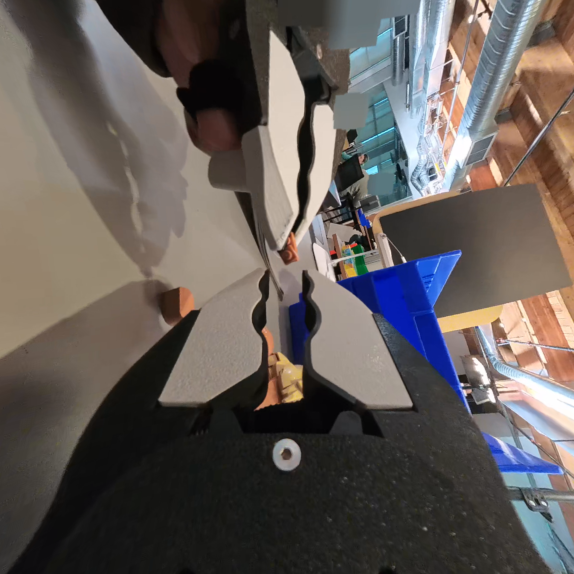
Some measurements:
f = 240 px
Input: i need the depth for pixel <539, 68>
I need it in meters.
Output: 2.819 m.
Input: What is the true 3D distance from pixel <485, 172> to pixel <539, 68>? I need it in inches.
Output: 93.7 in.
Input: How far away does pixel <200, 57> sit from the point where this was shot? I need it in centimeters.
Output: 12.8 cm.
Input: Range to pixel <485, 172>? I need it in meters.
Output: 4.920 m.
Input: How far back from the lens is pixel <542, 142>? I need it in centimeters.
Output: 346.6 cm.
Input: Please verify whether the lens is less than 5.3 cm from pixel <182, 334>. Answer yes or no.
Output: No.
